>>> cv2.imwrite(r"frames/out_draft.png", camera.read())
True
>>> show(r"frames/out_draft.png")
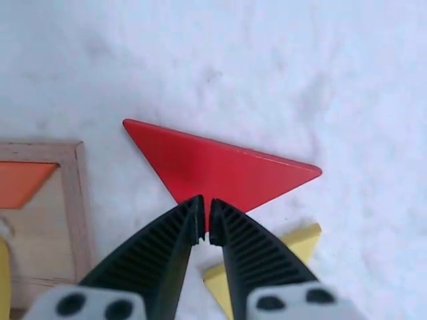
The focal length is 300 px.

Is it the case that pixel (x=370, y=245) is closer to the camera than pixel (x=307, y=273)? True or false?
False
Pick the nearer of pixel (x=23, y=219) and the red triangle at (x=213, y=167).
The red triangle at (x=213, y=167)
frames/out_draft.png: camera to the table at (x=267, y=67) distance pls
131 mm
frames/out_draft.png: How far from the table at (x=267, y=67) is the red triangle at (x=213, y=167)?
51 mm
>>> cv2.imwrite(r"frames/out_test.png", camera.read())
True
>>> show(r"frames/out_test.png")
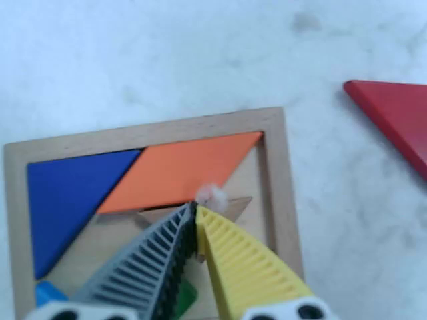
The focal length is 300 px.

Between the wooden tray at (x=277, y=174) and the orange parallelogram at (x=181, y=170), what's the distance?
41 mm
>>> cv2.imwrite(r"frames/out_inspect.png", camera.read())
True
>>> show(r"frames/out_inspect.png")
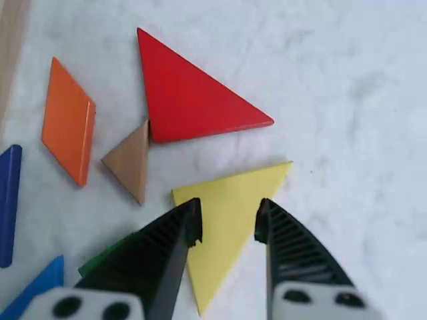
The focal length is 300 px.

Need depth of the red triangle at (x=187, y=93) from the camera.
166 mm
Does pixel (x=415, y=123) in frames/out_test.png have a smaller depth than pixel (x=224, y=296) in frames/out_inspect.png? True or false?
True
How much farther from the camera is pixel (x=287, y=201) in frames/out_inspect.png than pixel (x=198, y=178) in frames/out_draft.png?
23 mm
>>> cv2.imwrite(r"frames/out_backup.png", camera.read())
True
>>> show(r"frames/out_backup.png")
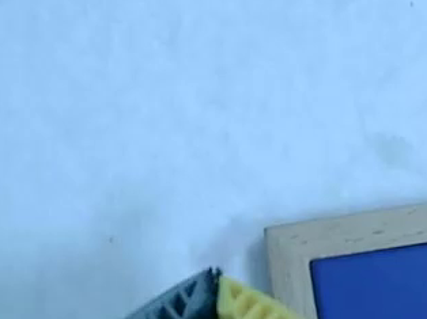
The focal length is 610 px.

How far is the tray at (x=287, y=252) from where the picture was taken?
147 mm
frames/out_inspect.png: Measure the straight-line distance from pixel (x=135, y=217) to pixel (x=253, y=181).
67 mm
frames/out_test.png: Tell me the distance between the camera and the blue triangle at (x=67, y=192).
126 mm
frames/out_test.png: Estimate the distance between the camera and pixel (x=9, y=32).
139 mm
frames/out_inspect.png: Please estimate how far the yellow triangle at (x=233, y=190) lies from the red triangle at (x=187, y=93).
59 mm
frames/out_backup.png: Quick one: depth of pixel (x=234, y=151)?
165 mm
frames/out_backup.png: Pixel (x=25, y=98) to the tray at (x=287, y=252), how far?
85 mm
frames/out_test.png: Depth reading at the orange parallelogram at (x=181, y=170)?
125 mm
